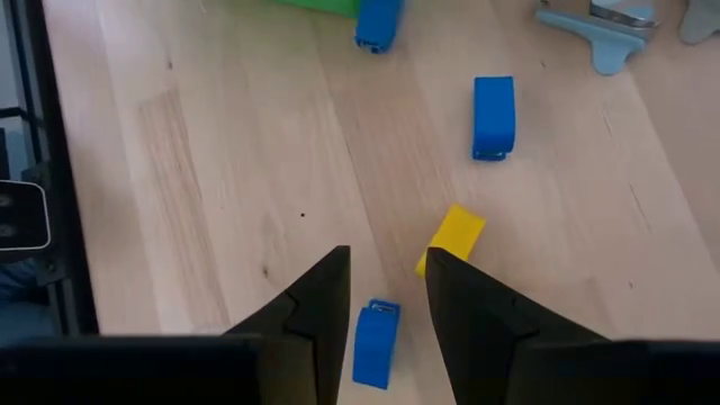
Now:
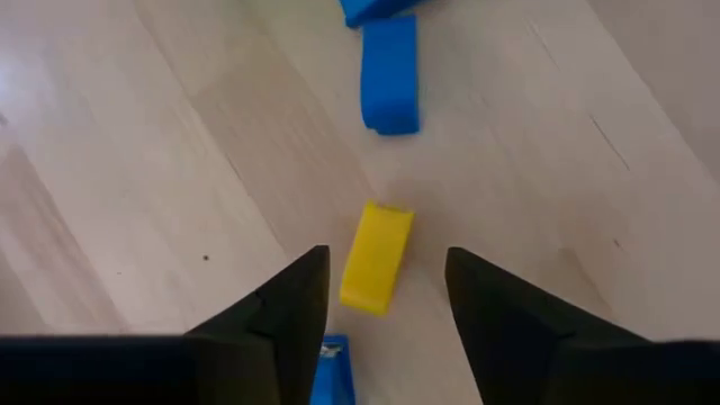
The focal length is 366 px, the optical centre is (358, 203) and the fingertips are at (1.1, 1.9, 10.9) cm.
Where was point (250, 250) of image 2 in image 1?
[341, 218]
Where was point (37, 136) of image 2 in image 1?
[195, 84]
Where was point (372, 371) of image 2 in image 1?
[413, 337]
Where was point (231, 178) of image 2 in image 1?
[344, 159]
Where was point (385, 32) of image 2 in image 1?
[492, 84]
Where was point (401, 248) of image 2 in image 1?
[472, 243]
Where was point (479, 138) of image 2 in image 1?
[546, 180]
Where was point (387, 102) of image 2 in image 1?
[493, 137]
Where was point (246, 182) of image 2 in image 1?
[356, 166]
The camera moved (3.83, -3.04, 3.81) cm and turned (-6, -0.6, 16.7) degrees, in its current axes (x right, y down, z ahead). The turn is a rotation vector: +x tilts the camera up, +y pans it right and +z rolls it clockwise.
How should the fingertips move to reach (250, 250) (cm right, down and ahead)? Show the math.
Match in image 1: (341, 218)
Lens distortion: small
Corrected for the turn = (341, 218) rotated by (6, 0.6, -16.7) degrees = (344, 184)
Shift in x = 344 - 250 = 94 px
Pixels from centre = 344 - 358 = -14 px
Depth = (focal length · move right - pixels from centre · move ahead) / shift = (366 · 3.83 - (-14) · 3.81) / 94 = (1401.78 - (-53.34)) / 94 = 1455.12 / 94 = 15.5 cm
Right of the camera = (x - centre x) · depth / focal length = (250 - 358) · 15.5 / 366 = -4.6 cm
Down from the camera = (y - centre y) · depth / focal length = (250 - 203) · 15.5 / 366 = 2.0 cm
From the fingertips = (right, down, depth) - fingertips = (-4.6, 2.0, 15.5) - (1.1, 1.9, 10.9) = (-5.7, 0.1, 4.6) cm
Between the fingers? no
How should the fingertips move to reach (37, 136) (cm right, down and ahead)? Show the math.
Match in image 1: (195, 84)
Lens distortion: small
Corrected for the turn = (195, 84) rotated by (6, 0.6, -16.7) degrees = (161, 95)
Shift in x = 161 - 37 = 124 px
Pixels from centre = 161 - 358 = -197 px
Depth = (focal length · move right - pixels from centre · move ahead) / shift = (366 · 3.83 - (-197) · 3.81) / 124 = (1401.78 - (-750.57)) / 124 = 2152.35 / 124 = 17.4 cm
Right of the camera ≈ -15.5 cm
Down from the camera ≈ -3.2 cm
From the fingertips = (right, down, depth) - fingertips = (-15.5, -3.2, 17.4) - (1.1, 1.9, 10.9) = (-16.6, -5.1, 6.5) cm
Between the fingers? no
